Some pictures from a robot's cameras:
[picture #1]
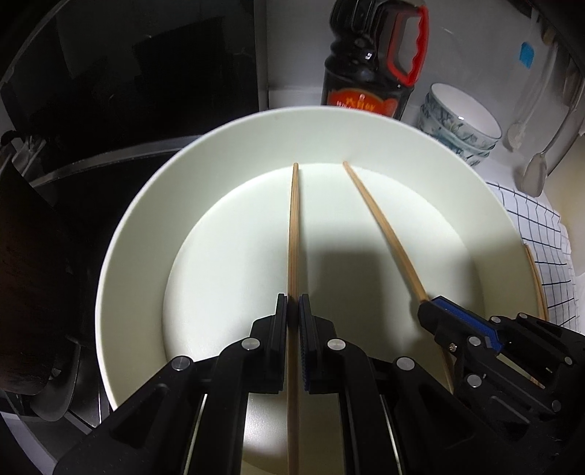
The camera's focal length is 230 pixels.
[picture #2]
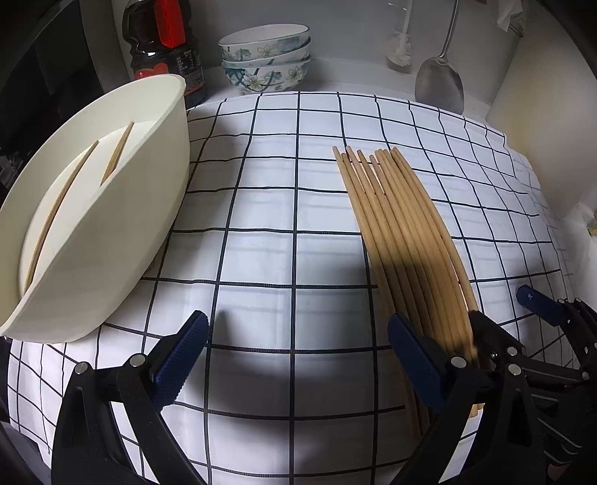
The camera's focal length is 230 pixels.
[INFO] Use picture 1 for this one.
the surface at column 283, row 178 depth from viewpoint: 18.8 cm.
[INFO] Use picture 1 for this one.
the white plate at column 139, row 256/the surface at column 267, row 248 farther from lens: The surface at column 267, row 248.
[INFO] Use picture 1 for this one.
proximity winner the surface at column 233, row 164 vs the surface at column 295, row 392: The surface at column 295, row 392.
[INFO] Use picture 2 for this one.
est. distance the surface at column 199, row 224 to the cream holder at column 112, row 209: 8.0 cm.
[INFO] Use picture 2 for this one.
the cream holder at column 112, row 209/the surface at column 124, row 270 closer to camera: The cream holder at column 112, row 209.
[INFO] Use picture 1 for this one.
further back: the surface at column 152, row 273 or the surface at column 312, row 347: The surface at column 152, row 273.
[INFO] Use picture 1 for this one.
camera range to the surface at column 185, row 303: 13.8 cm.
